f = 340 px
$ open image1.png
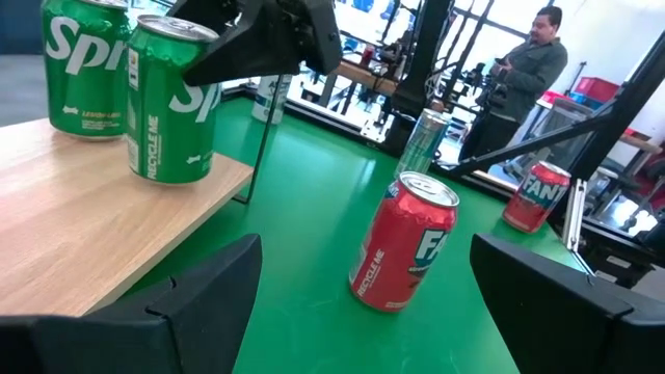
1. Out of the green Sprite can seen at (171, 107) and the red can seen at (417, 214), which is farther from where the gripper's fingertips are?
green Sprite can
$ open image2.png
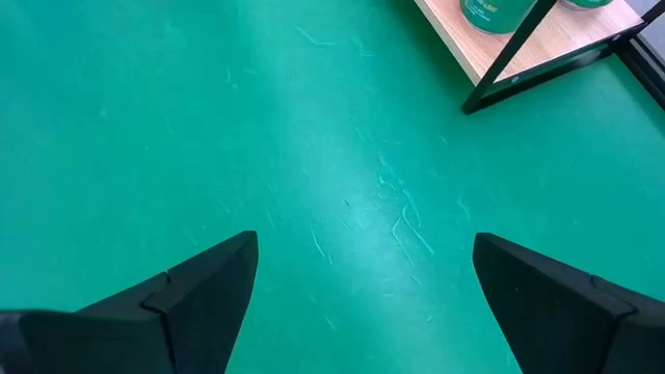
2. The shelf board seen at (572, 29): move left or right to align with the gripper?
left
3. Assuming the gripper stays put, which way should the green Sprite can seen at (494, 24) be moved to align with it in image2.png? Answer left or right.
left
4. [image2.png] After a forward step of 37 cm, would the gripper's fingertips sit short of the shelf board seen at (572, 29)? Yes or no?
no
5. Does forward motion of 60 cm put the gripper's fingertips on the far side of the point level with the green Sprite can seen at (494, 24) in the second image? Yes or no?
yes
